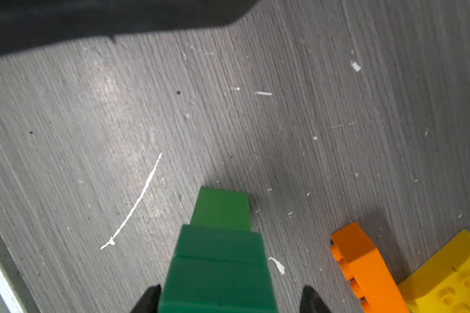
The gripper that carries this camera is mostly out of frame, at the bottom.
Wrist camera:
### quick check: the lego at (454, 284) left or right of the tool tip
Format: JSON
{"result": "right"}

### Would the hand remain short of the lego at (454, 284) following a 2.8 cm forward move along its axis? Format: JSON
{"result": true}

